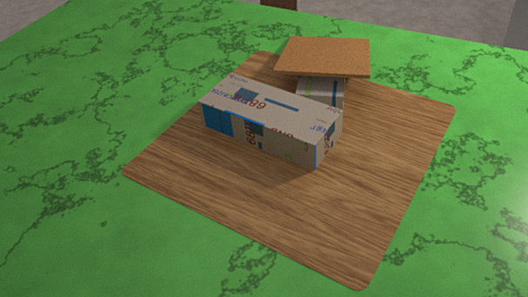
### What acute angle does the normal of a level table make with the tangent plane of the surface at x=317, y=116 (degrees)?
90

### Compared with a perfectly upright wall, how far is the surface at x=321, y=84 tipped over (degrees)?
90

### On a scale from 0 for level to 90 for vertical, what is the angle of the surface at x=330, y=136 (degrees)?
90

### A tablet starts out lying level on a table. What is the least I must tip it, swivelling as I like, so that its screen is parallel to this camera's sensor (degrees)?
46

